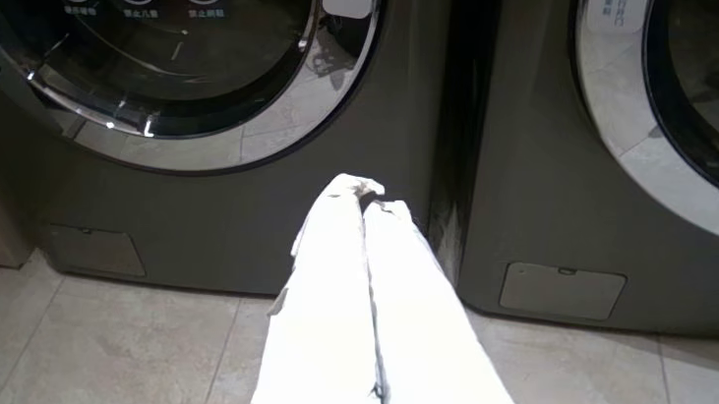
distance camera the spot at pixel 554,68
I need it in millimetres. About 722 millimetres from the camera.
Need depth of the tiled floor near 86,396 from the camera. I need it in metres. About 0.957 metres.
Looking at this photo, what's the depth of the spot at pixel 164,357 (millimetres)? Roughly 1002 millimetres.
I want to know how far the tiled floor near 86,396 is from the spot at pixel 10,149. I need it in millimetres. About 394 millimetres, straight-line.
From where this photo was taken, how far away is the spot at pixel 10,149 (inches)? It's roughly 35.3 inches from the lens.
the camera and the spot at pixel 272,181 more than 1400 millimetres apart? nope
